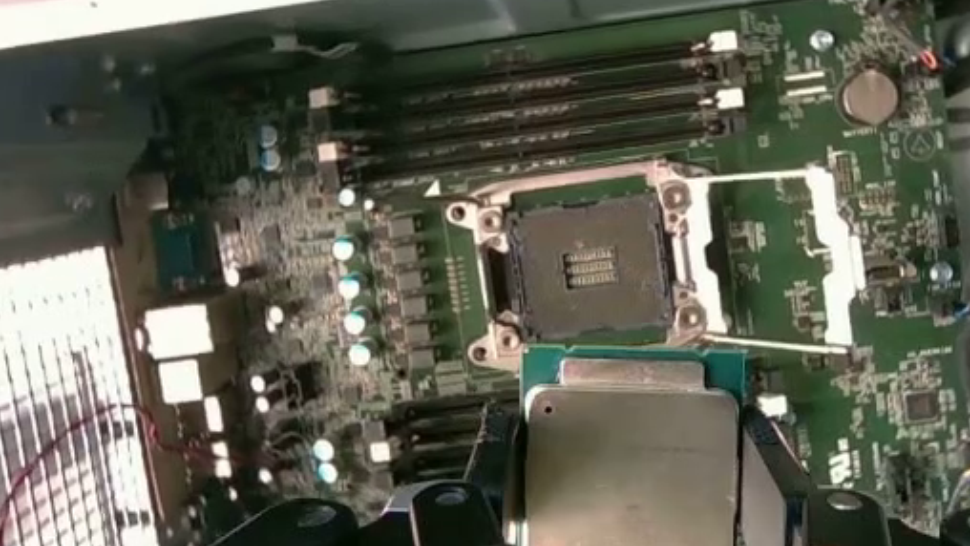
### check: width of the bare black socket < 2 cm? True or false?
False.

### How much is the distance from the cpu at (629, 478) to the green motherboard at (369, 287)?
17.6 cm.

